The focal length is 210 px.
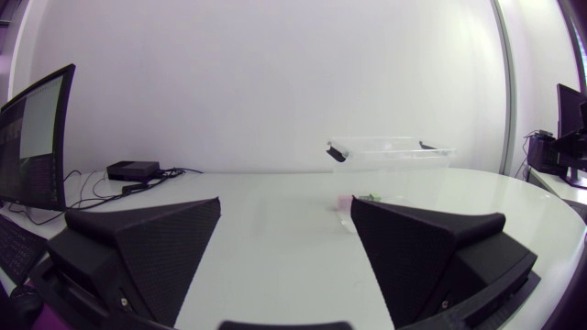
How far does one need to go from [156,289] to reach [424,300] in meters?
0.09

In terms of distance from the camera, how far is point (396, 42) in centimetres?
69.6

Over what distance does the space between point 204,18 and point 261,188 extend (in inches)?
27.50

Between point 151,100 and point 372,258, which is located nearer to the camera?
point 372,258

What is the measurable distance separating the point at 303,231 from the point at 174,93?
0.71 meters

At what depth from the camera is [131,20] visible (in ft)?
2.11

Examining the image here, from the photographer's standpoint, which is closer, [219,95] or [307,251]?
[307,251]

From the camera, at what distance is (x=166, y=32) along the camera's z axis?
676 mm

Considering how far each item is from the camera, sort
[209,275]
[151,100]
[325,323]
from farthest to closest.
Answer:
[151,100], [209,275], [325,323]

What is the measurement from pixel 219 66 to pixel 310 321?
0.80 metres

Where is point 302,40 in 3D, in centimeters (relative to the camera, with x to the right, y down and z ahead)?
(6.5, -40.8, 70.3)

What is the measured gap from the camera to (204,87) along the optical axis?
0.74 meters

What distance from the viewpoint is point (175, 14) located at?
65.7 cm

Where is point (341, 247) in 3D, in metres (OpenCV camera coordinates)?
(0.108, 0.187, 0.354)

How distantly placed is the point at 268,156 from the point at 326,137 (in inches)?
9.42

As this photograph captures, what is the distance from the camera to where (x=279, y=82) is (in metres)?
0.74

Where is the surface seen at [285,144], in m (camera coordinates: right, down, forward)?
(0.003, -0.020, 0.796)

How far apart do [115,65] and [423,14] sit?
58.41 inches

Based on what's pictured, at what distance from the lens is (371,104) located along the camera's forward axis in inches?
29.96

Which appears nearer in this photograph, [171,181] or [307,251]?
[307,251]

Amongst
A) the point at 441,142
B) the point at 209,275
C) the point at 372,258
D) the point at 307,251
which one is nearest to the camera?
the point at 372,258

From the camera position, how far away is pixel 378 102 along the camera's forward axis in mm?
758

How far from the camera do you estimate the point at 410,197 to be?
0.39m
